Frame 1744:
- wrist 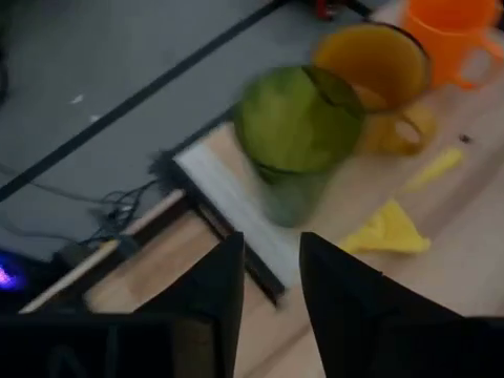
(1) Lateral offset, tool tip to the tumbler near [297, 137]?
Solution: 32 mm to the right
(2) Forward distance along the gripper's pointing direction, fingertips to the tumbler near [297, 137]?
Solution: 177 mm
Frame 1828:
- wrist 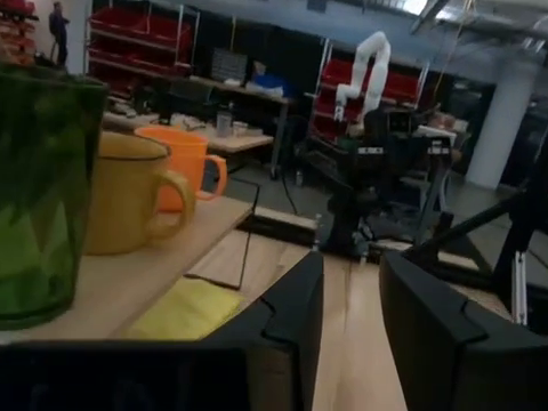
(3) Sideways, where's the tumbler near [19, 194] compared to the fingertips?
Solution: 181 mm to the left
